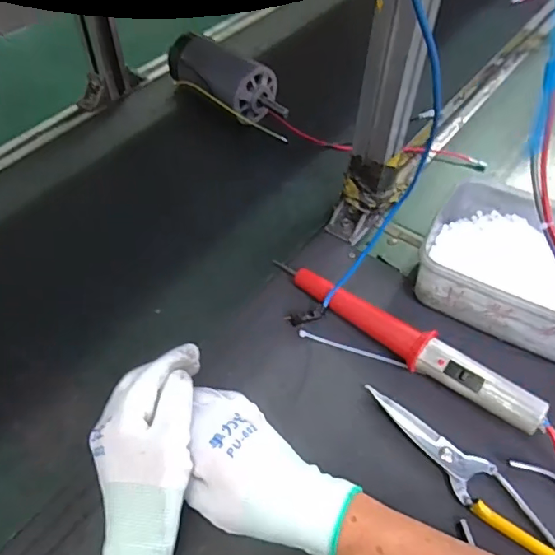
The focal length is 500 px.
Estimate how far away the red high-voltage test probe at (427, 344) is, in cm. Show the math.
Edges: (274, 261), (548, 411)
Physical size ≈ 29.4 cm
Size in pixels = sqrt((548 - 274)^2 + (411 - 261)^2) = 312 px
Distance from the camera = focal length * physical size / size in pixels = 500 * 29.4 / 312 = 47.1 cm
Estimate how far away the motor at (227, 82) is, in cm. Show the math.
Edges: (169, 48), (288, 112)
Physical size ≈ 19.4 cm
Size in pixels = sqrt((288 - 169)^2 + (112 - 48)^2) = 135 px
Distance from the camera = focal length * physical size / size in pixels = 500 * 19.4 / 135 = 71.9 cm
